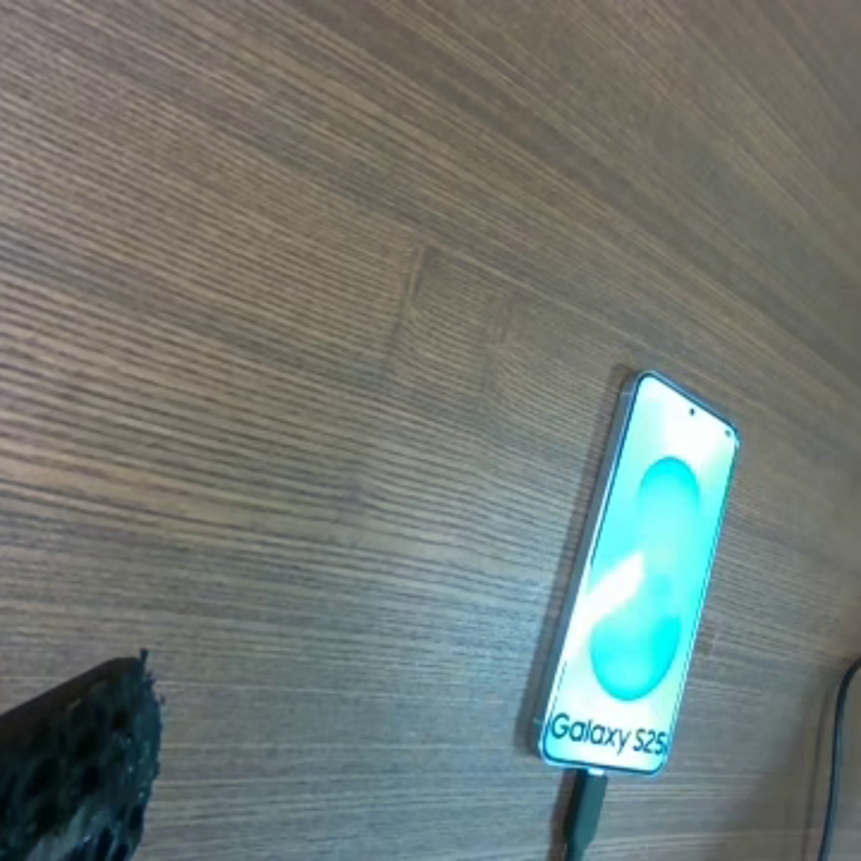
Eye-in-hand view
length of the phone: 15 centimeters
